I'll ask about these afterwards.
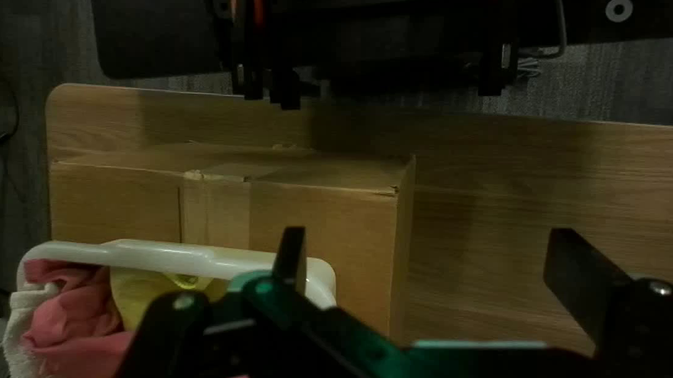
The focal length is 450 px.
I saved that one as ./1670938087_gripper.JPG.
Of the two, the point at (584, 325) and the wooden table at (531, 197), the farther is the wooden table at (531, 197).
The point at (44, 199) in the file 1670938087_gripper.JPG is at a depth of 70 inches.
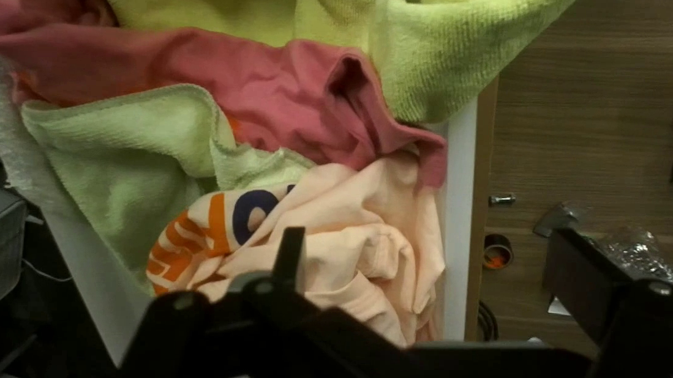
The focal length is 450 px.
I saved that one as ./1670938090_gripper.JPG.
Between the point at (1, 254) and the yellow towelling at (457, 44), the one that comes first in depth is the yellow towelling at (457, 44).
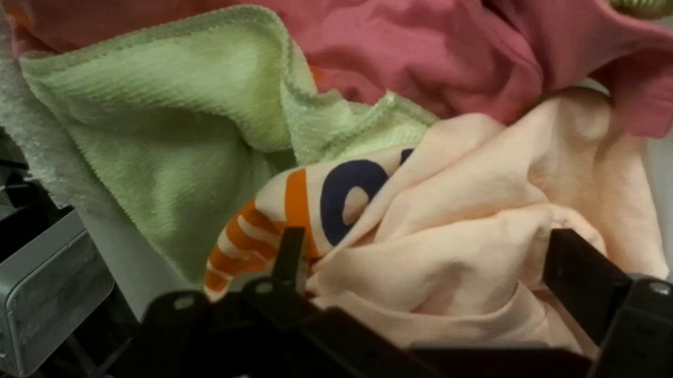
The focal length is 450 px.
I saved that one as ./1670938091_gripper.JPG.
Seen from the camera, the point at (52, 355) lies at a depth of 92 inches.
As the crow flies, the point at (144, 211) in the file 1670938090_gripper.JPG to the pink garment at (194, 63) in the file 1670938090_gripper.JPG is 4 inches.
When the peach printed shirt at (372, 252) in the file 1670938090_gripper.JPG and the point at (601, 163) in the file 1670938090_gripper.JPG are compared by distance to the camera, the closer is the peach printed shirt at (372, 252) in the file 1670938090_gripper.JPG.
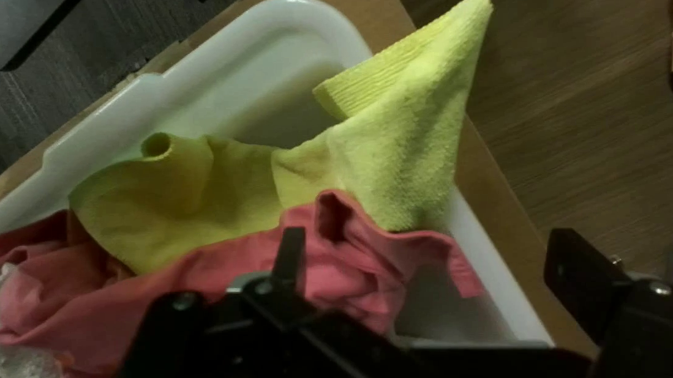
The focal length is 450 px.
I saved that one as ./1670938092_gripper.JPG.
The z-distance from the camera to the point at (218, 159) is 12 inches.
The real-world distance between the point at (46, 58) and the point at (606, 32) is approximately 63 inches.
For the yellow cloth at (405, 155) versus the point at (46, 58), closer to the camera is the yellow cloth at (405, 155).
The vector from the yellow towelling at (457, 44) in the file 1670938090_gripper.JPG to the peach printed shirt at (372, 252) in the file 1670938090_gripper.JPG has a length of 5 inches.
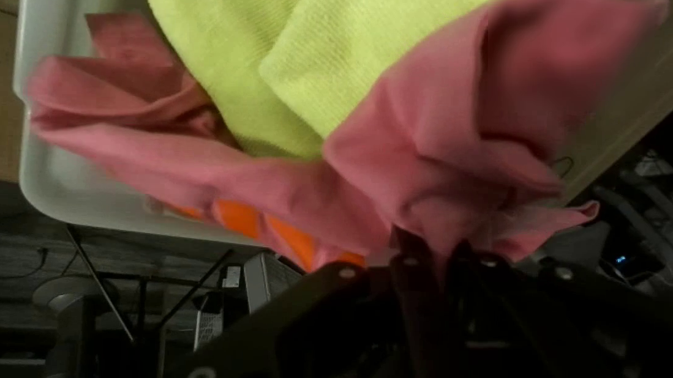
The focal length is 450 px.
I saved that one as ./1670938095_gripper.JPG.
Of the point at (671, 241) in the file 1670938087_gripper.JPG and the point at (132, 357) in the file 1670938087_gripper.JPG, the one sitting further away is the point at (671, 241) in the file 1670938087_gripper.JPG.
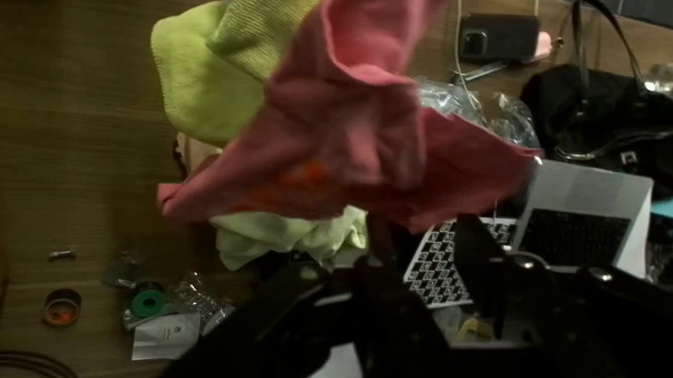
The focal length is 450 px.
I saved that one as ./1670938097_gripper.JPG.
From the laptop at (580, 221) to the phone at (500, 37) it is 16 inches.
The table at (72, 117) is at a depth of 24 inches.
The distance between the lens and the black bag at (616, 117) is 33 inches.
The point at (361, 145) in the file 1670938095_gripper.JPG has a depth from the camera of 6 inches.
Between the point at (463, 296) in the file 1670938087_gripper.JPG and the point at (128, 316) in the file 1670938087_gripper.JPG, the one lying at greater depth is the point at (463, 296) in the file 1670938087_gripper.JPG.
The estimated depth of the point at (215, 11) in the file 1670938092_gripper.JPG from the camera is 52 inches.
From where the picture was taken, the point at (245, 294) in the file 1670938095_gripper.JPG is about 92 inches away.
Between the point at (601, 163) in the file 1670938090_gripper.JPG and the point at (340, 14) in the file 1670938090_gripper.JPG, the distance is 19 inches.
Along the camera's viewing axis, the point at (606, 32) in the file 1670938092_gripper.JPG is 19 inches out.
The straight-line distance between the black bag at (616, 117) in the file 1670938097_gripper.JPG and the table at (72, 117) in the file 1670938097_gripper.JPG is 36 inches.
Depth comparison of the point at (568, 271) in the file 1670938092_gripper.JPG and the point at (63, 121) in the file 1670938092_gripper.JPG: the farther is the point at (63, 121) in the file 1670938092_gripper.JPG.
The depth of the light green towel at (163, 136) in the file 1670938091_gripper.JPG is 8 inches.
